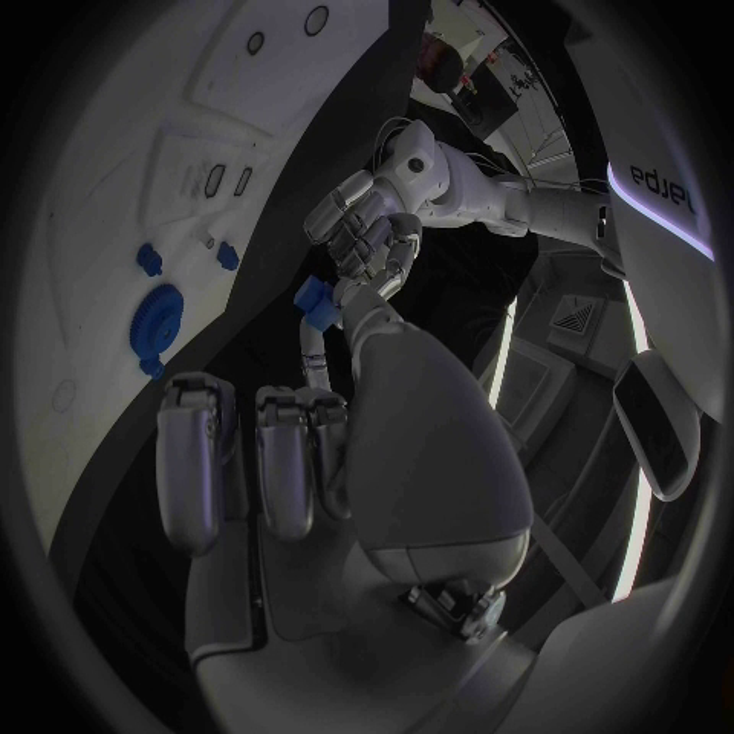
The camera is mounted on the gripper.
Input: So how far away from us is the point at x=222, y=269 in this picture, in cm? Use a full sentence.
Output: From the lens, the point at x=222, y=269 is about 22 centimeters away.
Input: What's the range from the camera to the point at x=231, y=214, in cm? Use a full sentence.
Output: From the lens, the point at x=231, y=214 is about 16 centimeters away.
Input: closest to cam between the point at x=202, y=277 and the point at x=523, y=254? Use a full sentence.
Output: Comparing how far the point at x=202, y=277 and the point at x=523, y=254 are from the camera, the nearer is the point at x=202, y=277.
Input: Between the point at x=231, y=214 and the point at x=470, y=282, how far is it, in cm? Use a full sentence.
Output: As the crow flies, the point at x=470, y=282 to the point at x=231, y=214 is 127 centimeters.
